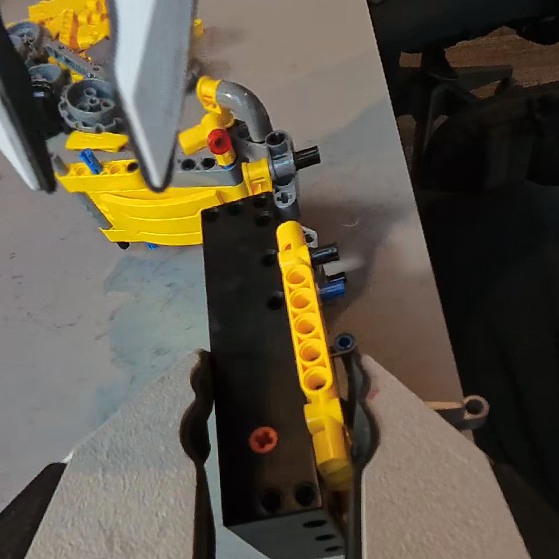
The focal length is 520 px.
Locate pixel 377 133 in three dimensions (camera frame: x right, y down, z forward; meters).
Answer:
(0.054, -0.075, 0.315)

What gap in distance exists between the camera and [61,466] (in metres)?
0.087

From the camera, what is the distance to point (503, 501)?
79 mm

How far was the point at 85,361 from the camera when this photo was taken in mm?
222

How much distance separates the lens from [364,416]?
101 millimetres

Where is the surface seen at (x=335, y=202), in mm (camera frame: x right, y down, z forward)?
(29, -35, 278)

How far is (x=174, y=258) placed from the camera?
26.2cm

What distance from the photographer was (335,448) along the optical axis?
0.109 m

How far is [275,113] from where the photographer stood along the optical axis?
34.1 cm

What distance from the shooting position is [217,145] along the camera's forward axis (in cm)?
19.1

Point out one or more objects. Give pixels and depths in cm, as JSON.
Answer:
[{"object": "curved assembly", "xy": [161, 210], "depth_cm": 21.5}, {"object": "yellow holed beam", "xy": [310, 329], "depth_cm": 13.4}, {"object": "long black block", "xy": [254, 390], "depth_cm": 13.0}]
